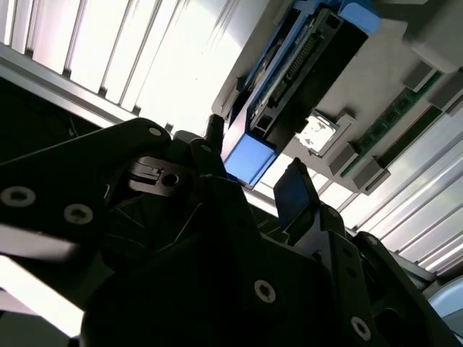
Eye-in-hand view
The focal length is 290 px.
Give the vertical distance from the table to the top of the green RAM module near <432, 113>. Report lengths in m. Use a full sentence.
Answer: Measured up from the table, the highest point of the green RAM module near <432, 113> is at 0.022 m.
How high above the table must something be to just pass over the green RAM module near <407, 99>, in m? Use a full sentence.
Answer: Measured up from the table, the highest point of the green RAM module near <407, 99> is at 0.030 m.
